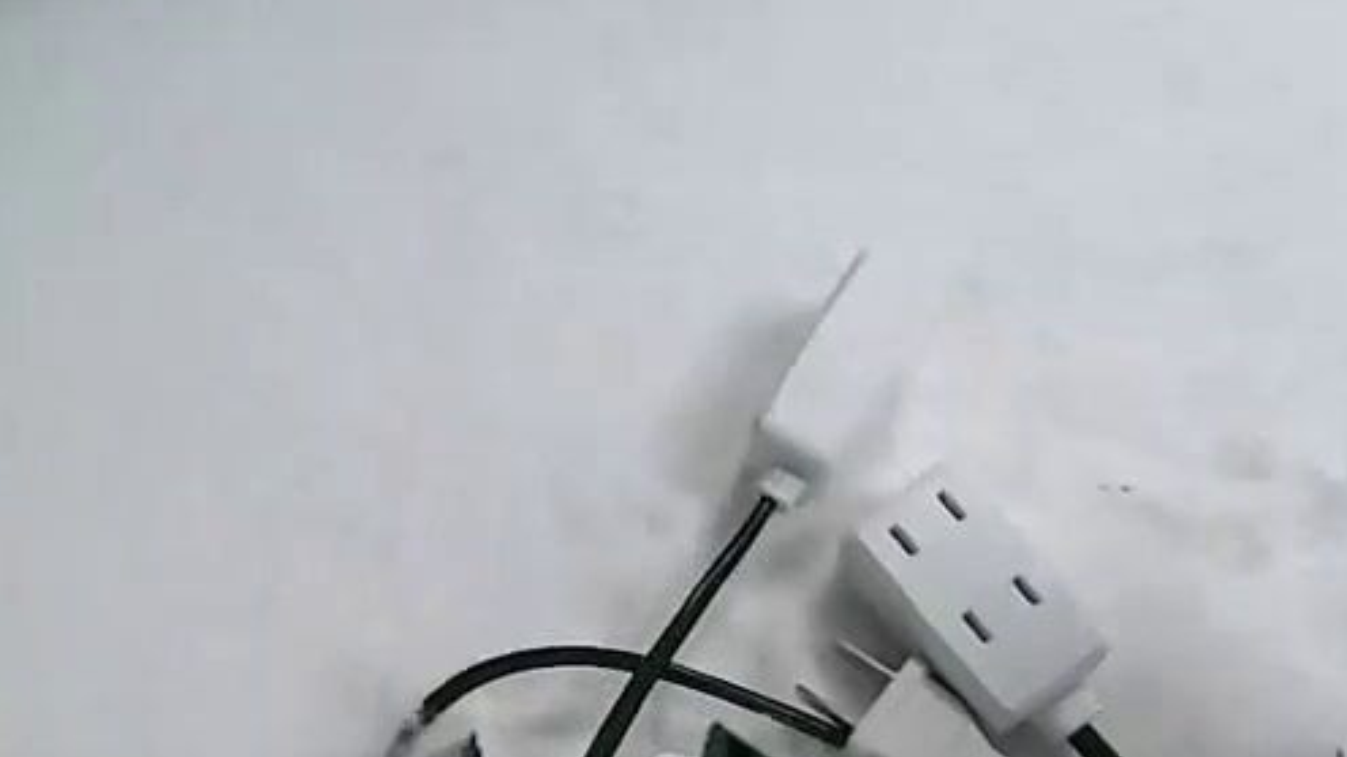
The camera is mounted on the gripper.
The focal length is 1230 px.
Query: How wide is the outlet socket at 976,600, so I know how far to open the claw, in centimeters?
Result: 2.6 centimeters
Query: The outlet socket at 976,600 length, in centimeters?
Result: 4.4 centimeters
Query: Estimate the camera's range to the table at 96,299. I need it in centimeters.
Result: 26.8 centimeters
